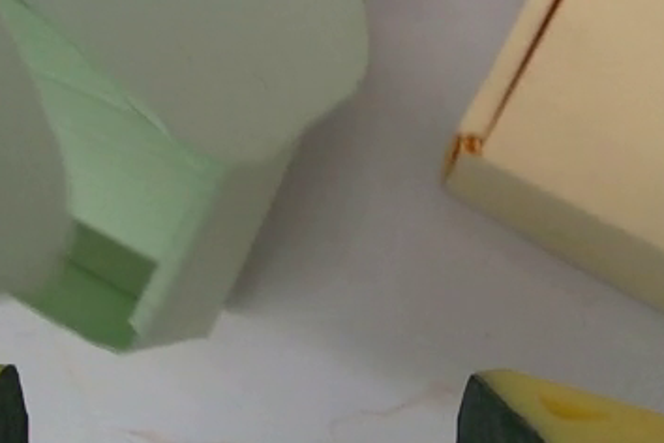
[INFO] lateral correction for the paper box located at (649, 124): Right
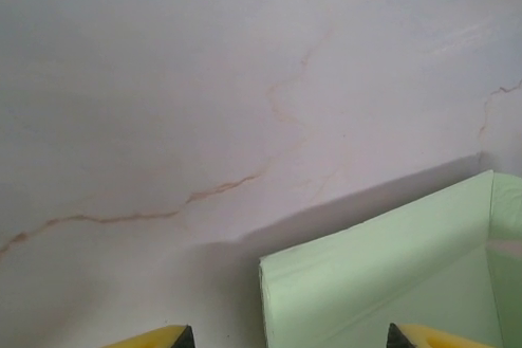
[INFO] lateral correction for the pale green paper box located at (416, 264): Right
